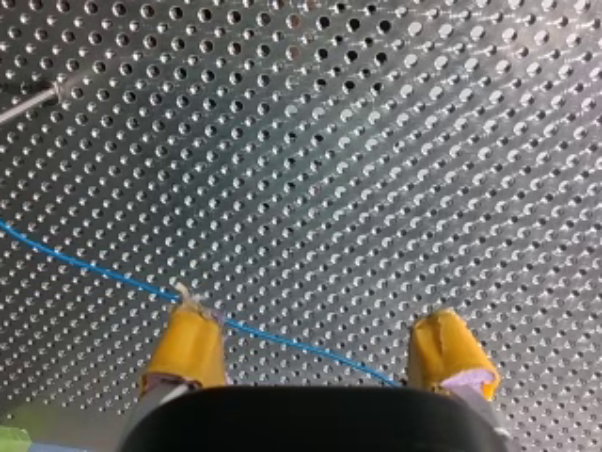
Which sits closer to the camera, the surface at column 168, row 242 or the perforated metal table at column 473, row 142, in this frame? Answer: The perforated metal table at column 473, row 142.
